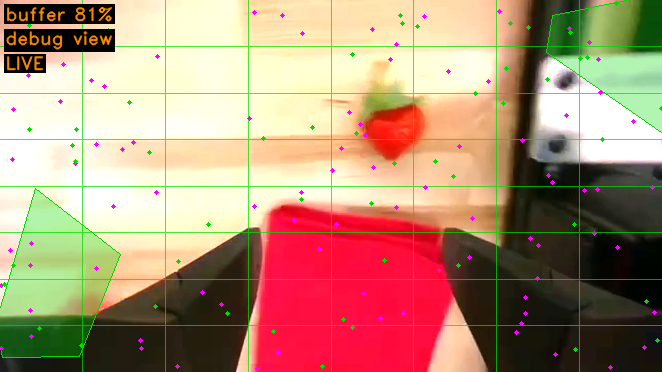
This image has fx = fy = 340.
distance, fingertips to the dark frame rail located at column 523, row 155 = 119 mm
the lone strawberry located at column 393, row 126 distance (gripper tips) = 76 mm
